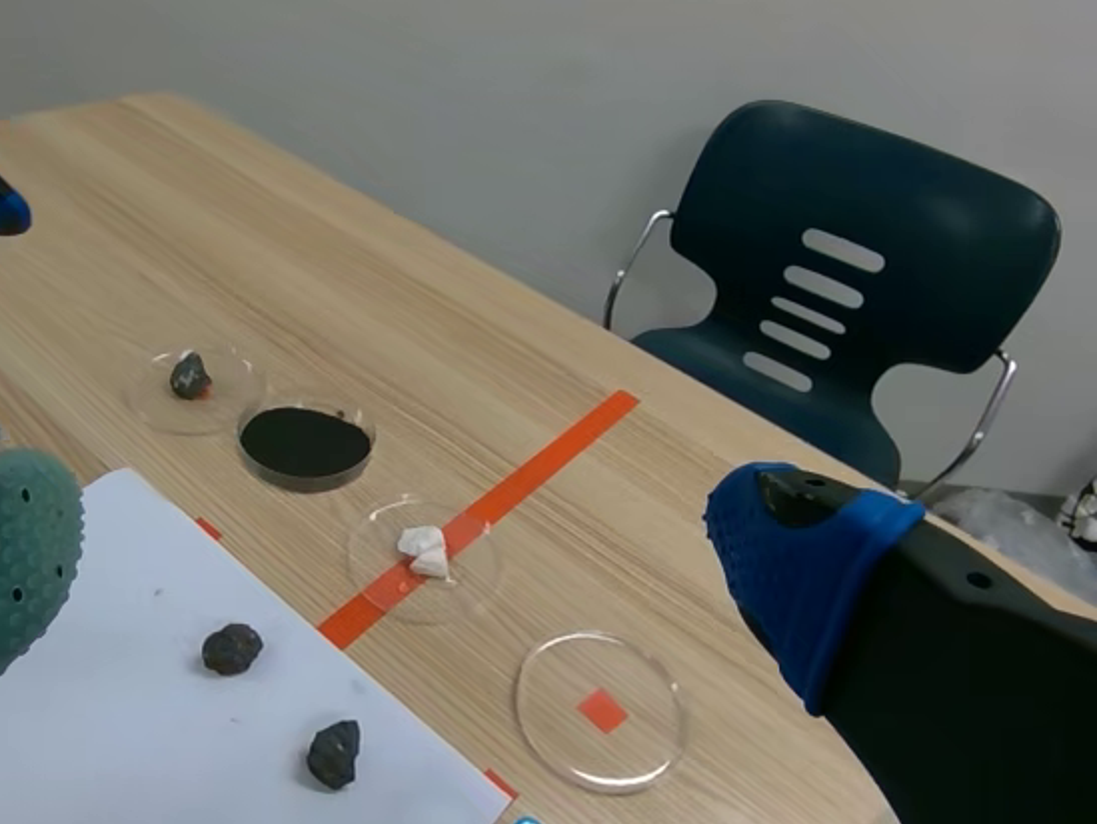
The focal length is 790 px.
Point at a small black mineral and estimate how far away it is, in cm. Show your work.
Location: (334, 747)
Edge pixels: (332, 725), (332, 789)
Span in pixels = 789 - 725 = 64 px
Actual span ≈ 2.8 cm
Distance from the camera = focal length × actual span / span in pixels = 790 × 2.8 / 64 = 34.6 cm
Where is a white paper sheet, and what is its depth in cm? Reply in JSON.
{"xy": [118, 797], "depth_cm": 34.1}
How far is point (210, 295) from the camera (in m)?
0.619
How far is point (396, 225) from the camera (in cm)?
74.6
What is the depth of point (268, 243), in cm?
68.8
